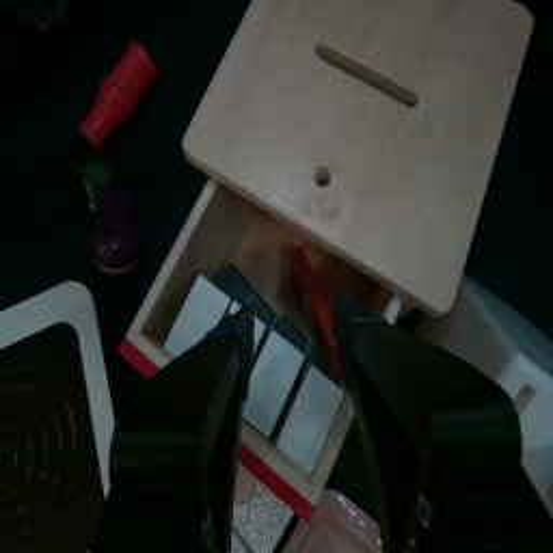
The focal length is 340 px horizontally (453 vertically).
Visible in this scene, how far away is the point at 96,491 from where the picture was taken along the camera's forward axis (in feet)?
0.724

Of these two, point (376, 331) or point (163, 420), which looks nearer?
point (163, 420)

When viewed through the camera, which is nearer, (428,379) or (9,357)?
(428,379)

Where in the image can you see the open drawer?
(258, 348)

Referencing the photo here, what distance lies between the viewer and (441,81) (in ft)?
0.607

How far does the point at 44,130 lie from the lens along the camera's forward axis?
1.013ft

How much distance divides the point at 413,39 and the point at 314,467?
18.3 cm

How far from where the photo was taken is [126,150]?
0.998 ft

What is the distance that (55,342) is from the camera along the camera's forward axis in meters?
0.241

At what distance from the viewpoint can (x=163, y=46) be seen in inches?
13.09

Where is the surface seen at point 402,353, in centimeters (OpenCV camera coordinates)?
(3.5, 1.6, 9.4)

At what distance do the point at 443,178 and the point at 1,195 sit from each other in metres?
0.349

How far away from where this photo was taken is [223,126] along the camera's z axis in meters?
0.178

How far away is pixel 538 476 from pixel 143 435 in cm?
14.6

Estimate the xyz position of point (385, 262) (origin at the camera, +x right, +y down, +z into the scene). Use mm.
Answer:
(52, -4, 165)

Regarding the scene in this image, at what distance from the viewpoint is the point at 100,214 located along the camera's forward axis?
0.856 ft

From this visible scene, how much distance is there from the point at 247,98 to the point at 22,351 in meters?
0.208
